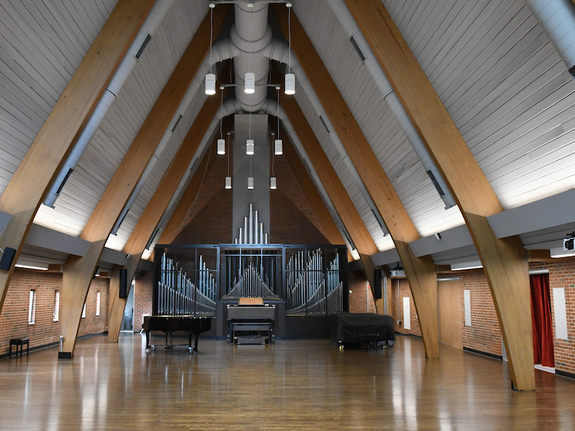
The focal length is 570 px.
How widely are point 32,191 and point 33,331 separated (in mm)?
6599

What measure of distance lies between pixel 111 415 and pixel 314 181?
39.5ft

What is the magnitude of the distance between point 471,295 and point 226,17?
8131mm

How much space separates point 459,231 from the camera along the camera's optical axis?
942 centimetres

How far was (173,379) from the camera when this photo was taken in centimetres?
869

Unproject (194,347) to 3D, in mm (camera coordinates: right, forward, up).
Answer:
(-2119, 12994, -2990)

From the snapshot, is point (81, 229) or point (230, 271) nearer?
point (81, 229)

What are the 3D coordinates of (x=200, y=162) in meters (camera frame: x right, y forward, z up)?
(-2.86, 18.46, 1.74)

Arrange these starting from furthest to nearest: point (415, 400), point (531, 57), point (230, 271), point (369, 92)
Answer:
point (230, 271)
point (369, 92)
point (415, 400)
point (531, 57)

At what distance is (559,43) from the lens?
479 cm

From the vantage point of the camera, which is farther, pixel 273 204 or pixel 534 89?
pixel 273 204

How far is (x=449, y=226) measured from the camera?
35.1ft

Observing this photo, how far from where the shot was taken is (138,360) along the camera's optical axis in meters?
11.0

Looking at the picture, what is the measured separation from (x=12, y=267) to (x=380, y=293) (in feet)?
34.7

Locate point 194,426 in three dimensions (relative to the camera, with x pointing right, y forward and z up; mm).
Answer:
(-929, 5727, -2087)

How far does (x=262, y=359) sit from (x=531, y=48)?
779 cm

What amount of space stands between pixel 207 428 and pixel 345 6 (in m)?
6.00

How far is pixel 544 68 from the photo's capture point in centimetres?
581

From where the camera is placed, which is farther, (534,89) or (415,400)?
(415,400)

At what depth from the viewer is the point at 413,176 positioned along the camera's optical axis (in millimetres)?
10359

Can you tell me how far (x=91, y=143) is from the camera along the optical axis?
371 inches

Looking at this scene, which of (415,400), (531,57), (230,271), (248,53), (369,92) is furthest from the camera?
(230,271)

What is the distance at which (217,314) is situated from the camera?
16.4 metres
